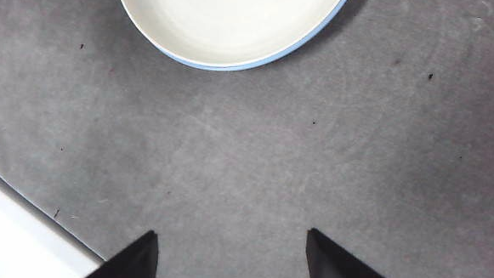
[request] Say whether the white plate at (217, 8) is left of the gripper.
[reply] yes
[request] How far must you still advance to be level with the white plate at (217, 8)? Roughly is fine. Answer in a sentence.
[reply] The white plate at (217, 8) lies ahead of the gripper tips, along the gripper axis, by 23 cm.
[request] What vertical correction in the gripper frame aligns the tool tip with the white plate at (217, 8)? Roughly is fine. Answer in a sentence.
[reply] The TCP, moving up or down in the gripper's frame to center on the white plate at (217, 8), needs to go 7 cm up.
